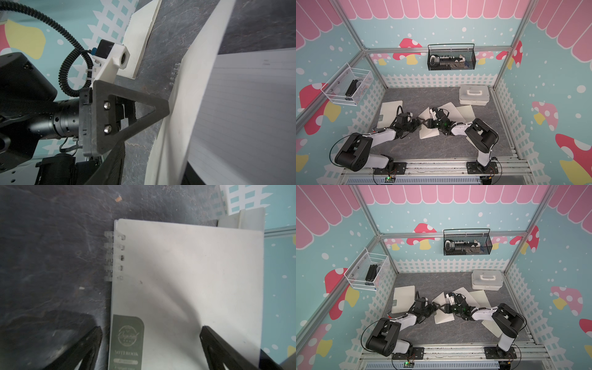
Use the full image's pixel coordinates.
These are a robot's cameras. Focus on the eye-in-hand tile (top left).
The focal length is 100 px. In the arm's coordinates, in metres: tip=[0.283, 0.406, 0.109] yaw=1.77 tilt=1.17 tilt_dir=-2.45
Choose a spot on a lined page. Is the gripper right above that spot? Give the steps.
Lined page: at (248, 112)
Spot straight below the gripper: (194, 149)
Offset right in the picture ≈ 0.072 m
Offset up in the picture ≈ 0.037 m
Picture right, in the arm's axes = (cos(yaw), sin(yaw)) = (cos(1.77), sin(1.77)) = (-0.198, 0.980)
Picture up, in the arm's axes = (-sin(yaw), cos(yaw)) = (-0.980, -0.198)
Move = offset right × picture right + offset up × picture up = 0.072 × (-0.198, 0.980) + 0.037 × (-0.980, -0.198) = (-0.051, 0.063) m
New position = tip + move = (0.283, 0.406) + (-0.051, 0.063) = (0.232, 0.469) m
Distance to move = √((-0.051)² + 0.063²) = 0.081 m
Lined up (within 0.02 m)? 0.081 ≥ 0.02, so no
